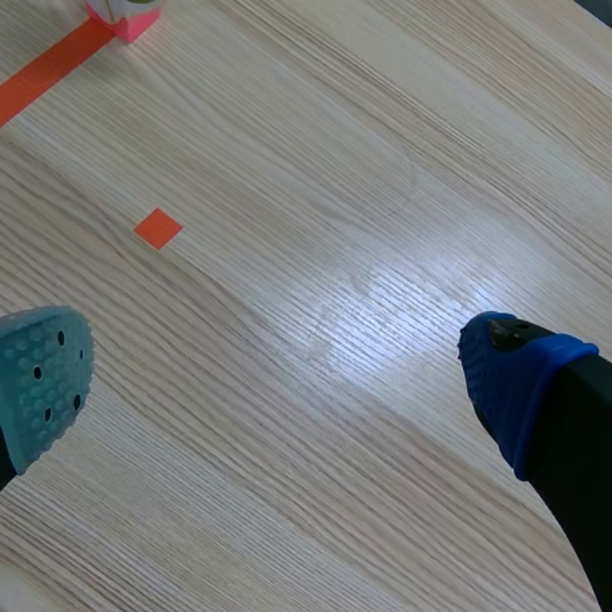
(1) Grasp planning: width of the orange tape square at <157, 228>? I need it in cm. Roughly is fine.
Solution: 2
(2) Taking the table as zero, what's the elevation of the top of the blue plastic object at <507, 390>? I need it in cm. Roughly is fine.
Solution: 21
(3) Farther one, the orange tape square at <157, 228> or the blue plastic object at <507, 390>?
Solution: orange tape square
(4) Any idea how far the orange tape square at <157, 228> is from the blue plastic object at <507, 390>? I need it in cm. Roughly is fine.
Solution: 25
